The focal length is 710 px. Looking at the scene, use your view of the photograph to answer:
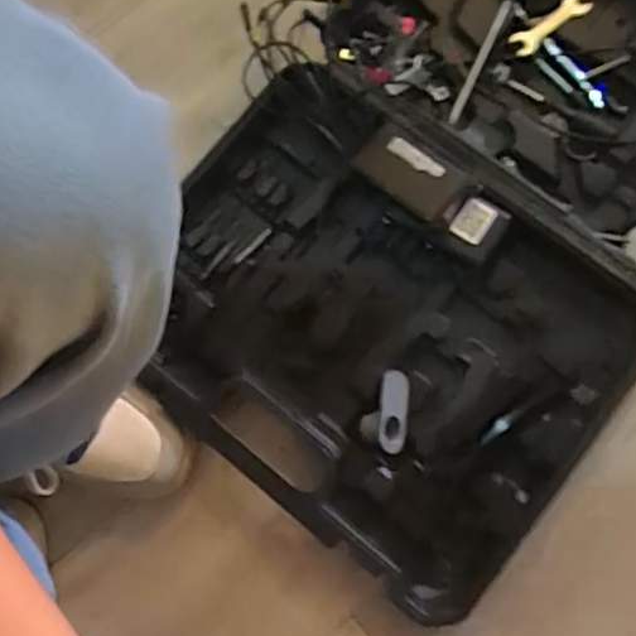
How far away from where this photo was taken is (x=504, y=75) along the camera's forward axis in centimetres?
67.5

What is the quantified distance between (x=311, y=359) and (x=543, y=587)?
269 mm

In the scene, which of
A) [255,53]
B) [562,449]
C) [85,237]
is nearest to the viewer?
[85,237]

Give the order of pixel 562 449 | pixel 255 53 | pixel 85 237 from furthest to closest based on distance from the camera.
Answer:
pixel 255 53, pixel 562 449, pixel 85 237

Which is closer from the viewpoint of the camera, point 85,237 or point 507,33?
point 85,237

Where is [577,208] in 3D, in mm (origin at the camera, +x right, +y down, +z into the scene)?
(237, -100, 640)

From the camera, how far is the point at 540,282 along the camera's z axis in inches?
24.34

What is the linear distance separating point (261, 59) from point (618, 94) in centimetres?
33.9

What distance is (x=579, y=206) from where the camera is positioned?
64.1 cm

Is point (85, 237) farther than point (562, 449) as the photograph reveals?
No

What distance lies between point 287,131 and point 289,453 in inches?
11.50

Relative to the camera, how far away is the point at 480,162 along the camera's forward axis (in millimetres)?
630

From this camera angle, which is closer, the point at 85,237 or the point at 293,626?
the point at 85,237

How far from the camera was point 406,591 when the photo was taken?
57.1 centimetres

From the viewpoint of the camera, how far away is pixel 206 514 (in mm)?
625

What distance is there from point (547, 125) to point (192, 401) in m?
0.412

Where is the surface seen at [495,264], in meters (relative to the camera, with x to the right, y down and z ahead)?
(0.156, -0.047, 0.623)

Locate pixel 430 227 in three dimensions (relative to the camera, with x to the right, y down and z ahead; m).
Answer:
(0.099, -0.079, 0.618)

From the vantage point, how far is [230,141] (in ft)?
2.224

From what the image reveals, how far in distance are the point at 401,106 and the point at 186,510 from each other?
0.405 metres

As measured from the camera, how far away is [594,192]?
64.3 centimetres

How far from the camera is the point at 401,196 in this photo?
626mm

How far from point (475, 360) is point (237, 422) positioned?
211mm
